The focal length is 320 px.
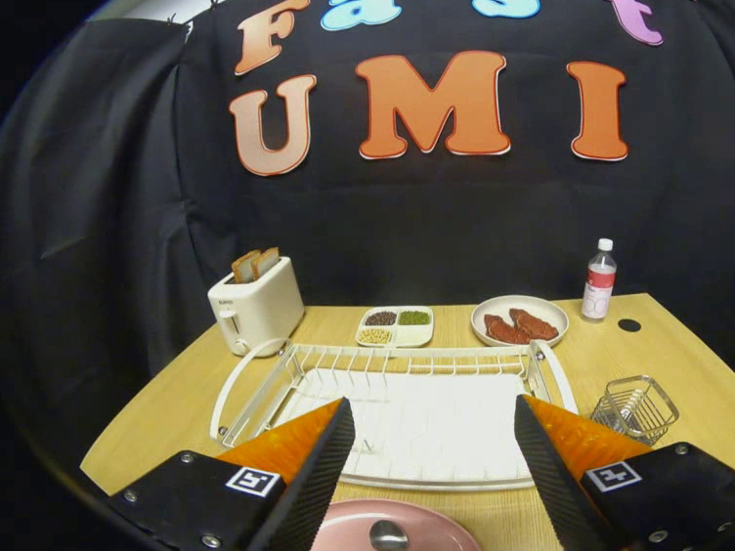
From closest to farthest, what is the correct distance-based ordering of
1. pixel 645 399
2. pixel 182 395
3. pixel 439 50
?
pixel 645 399 < pixel 182 395 < pixel 439 50

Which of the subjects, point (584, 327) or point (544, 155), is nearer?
point (584, 327)

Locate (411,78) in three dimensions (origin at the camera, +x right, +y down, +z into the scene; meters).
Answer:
(0.076, -0.517, 0.598)

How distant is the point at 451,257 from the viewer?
2.414 ft

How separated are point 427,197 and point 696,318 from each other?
862 millimetres

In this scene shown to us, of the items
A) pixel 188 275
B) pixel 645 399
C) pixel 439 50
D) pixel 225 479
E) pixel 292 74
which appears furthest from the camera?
pixel 188 275

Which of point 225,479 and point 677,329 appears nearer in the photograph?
point 225,479

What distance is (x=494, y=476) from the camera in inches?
10.27

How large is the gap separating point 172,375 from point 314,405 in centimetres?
35.8

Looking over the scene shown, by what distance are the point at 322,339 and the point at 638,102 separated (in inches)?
38.40

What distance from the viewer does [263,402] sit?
45.0cm

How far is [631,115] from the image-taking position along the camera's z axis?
0.47m

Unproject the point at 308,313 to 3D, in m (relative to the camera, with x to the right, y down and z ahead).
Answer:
(-0.145, 0.103, 0.761)

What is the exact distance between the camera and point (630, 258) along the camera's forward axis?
0.59 m

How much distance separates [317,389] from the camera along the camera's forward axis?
0.48 meters

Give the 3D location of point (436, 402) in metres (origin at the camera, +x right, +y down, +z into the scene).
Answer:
(0.089, 0.206, 0.409)

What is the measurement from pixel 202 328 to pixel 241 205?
465mm

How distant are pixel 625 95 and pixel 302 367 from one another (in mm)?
987

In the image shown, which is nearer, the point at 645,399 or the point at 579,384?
the point at 645,399

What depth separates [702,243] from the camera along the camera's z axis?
0.47 m

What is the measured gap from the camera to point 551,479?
2.85 inches

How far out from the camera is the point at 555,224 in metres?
0.63

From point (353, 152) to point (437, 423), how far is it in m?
0.66
